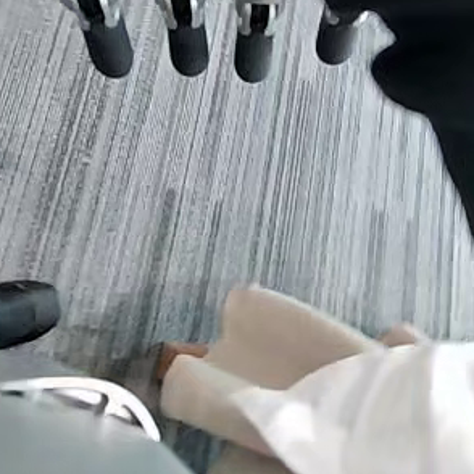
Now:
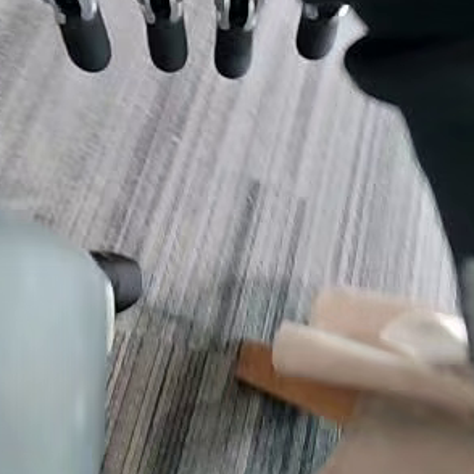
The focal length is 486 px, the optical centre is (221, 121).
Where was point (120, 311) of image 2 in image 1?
[38, 337]
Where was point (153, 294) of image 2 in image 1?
[73, 312]
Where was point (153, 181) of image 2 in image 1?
[66, 204]
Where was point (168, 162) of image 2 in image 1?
[80, 183]
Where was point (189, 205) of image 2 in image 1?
[104, 223]
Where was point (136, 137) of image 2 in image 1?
[44, 163]
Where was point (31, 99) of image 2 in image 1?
out of view
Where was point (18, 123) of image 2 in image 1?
out of view
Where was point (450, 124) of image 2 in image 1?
on the gripper
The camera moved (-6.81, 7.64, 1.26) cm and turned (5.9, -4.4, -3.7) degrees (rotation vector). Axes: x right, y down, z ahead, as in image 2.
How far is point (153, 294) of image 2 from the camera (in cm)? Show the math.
Match in image 1: (73, 312)
Lens distortion: small
With the camera's turn undone = (73, 312) rotated by (-5.9, 4.4, 3.7) degrees = (93, 358)
Disparity in y = 358 - 294 = 64 px
Pixels from centre = 358 - 121 = 237 px
Depth = (focal length · move down - pixels from centre · move ahead) / disparity = (486 · 7.64 - 237 · 1.26) / 64 = (3713.04 - 298.62) / 64 = 3414.42 / 64 = 53.4 cm
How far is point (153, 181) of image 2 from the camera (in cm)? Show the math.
Match in image 1: (66, 204)
Lens distortion: small
With the camera's turn undone = (66, 204) rotated by (-5.9, 4.4, 3.7) degrees = (97, 245)
Disparity in y = 245 - 181 = 64 px
Pixels from centre = 245 - 121 = 124 px
Depth = (focal length · move down - pixels from centre · move ahead) / disparity = (486 · 7.64 - 124 · 1.26) / 64 = (3713.04 - 156.24) / 64 = 3556.8 / 64 = 55.6 cm
